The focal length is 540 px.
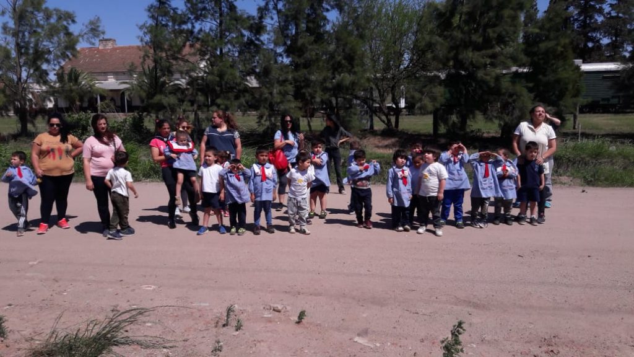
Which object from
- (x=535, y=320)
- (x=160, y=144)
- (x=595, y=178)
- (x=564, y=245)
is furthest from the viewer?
(x=595, y=178)

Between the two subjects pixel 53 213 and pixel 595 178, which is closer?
pixel 53 213

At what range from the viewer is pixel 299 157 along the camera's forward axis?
25.3ft

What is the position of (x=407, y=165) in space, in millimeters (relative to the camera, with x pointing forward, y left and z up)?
(8094, -1366, 191)

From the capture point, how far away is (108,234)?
7.33 metres

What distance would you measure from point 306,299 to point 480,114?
14.0 m

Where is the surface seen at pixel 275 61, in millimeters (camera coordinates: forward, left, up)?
(16719, 1281, 3631)

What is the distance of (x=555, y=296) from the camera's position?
5.11m

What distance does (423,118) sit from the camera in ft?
102

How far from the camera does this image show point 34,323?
468 cm

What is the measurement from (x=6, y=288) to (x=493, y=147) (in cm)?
1553

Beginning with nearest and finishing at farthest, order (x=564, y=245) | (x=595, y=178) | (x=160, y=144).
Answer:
(x=564, y=245) → (x=160, y=144) → (x=595, y=178)

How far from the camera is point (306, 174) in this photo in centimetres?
775

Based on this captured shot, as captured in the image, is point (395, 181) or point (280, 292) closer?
point (280, 292)

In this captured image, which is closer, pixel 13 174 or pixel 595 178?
pixel 13 174

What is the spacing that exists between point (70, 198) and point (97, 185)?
143 inches

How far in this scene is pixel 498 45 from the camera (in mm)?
17250

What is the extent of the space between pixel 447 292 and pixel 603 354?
1.49 meters

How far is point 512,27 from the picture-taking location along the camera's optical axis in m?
16.9

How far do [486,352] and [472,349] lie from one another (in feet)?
0.35

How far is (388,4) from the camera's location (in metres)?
21.5

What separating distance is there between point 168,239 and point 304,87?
402 inches

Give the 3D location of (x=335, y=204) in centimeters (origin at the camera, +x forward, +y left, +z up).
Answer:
(954, -32, -46)
